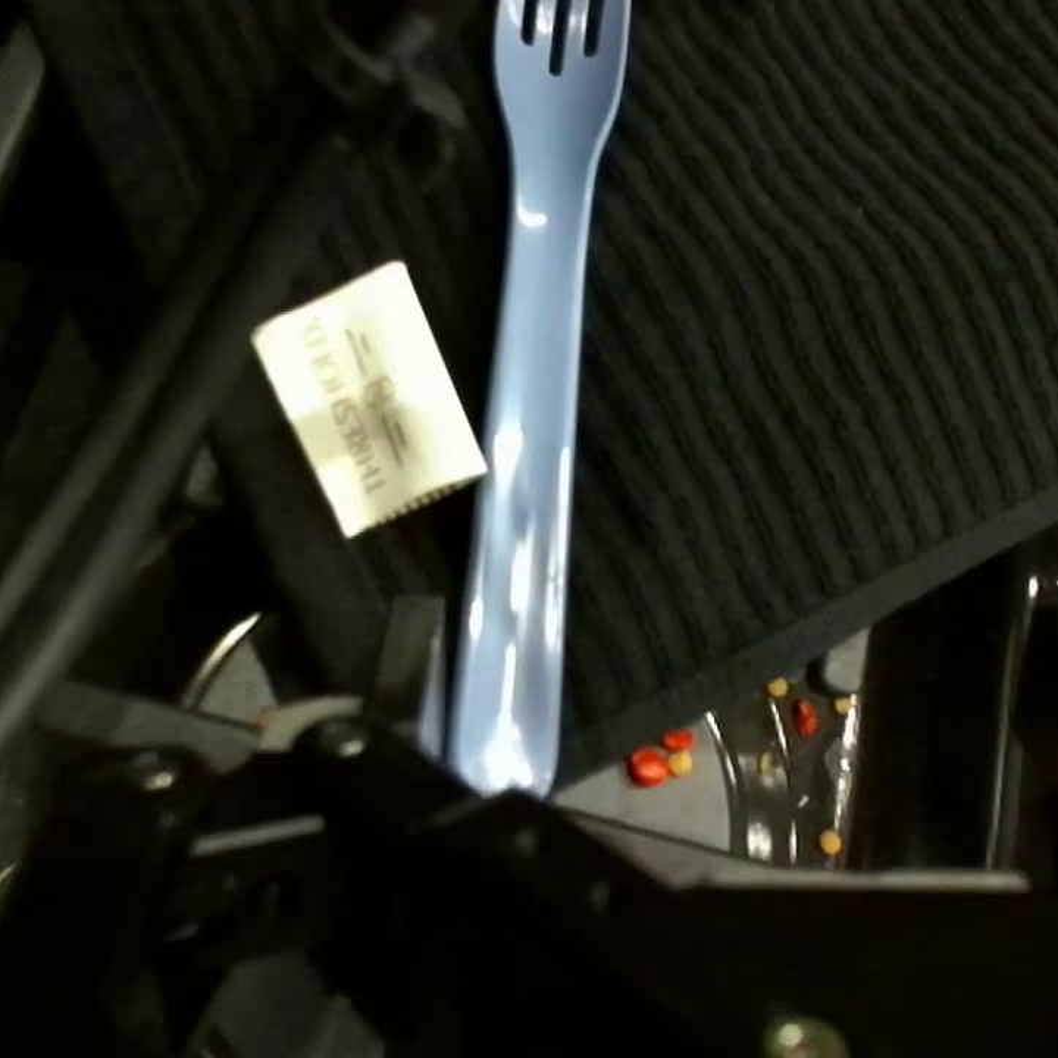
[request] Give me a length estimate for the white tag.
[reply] 4.1 cm.
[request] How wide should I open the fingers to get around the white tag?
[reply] 2.8 cm.
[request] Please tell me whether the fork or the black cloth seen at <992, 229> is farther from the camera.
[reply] The black cloth.
